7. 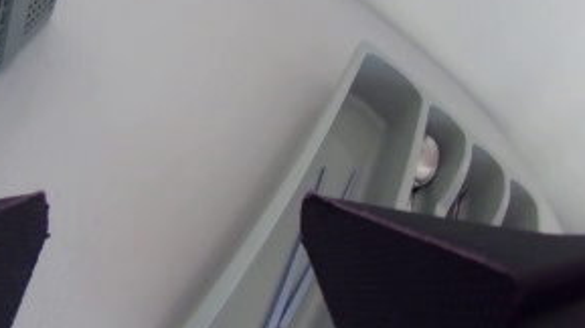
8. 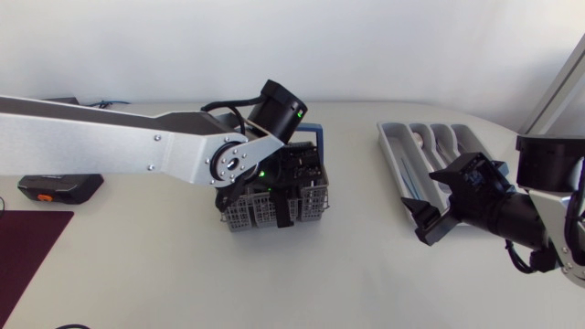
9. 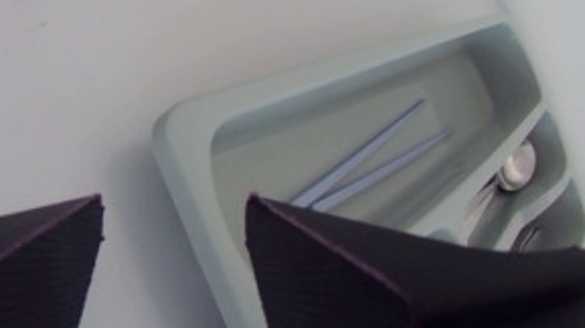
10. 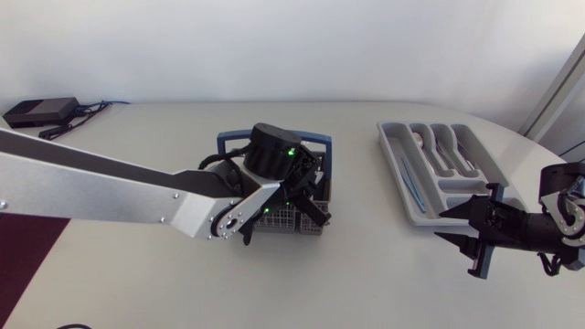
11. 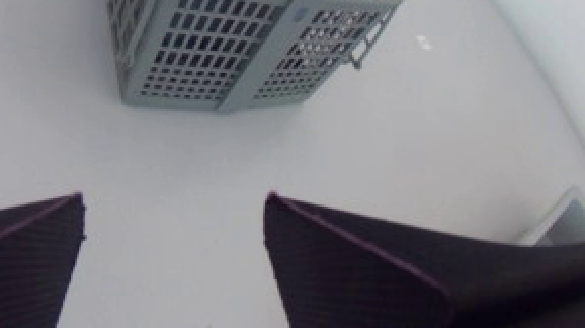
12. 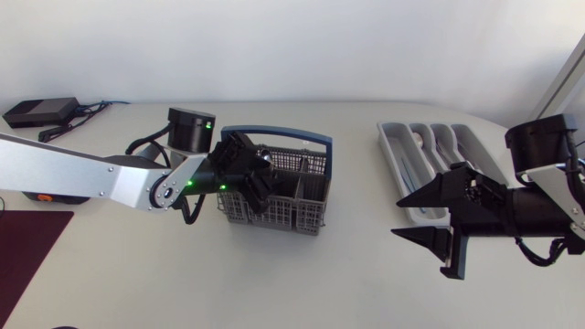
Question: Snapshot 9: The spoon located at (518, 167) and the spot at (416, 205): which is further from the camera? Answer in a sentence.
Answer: That's the spoon located at (518, 167).

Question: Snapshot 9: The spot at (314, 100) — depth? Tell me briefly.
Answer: Depth: 8.5 in.

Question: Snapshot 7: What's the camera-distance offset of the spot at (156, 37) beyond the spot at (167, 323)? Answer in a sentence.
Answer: The spot at (156, 37) is farther by 4.9 in.

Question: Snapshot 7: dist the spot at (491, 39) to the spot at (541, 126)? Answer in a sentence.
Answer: The distance is about 7.2 in.

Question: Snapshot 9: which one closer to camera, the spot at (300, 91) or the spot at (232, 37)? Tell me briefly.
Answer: the spot at (300, 91)

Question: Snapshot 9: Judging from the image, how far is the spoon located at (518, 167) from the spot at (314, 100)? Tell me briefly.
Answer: About 9.5 in.

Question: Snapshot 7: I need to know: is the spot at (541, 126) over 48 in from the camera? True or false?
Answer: false

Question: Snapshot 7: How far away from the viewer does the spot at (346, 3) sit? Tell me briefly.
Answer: Around 24.7 in.

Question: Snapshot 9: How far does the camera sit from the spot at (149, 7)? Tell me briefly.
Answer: Looks like 7.7 in.

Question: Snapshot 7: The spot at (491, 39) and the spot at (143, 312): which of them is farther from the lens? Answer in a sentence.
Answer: The spot at (491, 39) lies farther out.

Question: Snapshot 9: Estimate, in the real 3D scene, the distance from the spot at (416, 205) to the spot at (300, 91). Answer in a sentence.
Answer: I'd say 3.8 in.

